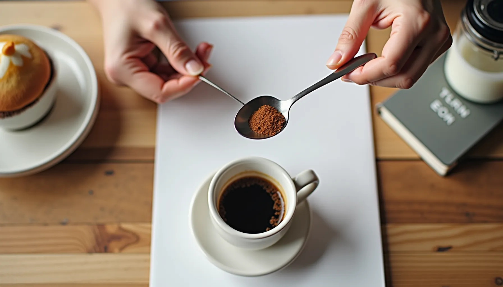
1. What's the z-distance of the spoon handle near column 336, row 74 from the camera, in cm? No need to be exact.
58 centimetres
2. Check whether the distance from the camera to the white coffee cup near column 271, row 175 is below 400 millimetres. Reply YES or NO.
NO
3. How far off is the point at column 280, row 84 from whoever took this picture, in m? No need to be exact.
0.68 metres
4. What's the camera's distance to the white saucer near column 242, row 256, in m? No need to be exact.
0.59 metres
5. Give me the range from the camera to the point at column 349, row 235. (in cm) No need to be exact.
62 centimetres
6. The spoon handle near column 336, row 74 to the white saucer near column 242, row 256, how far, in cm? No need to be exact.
20 centimetres
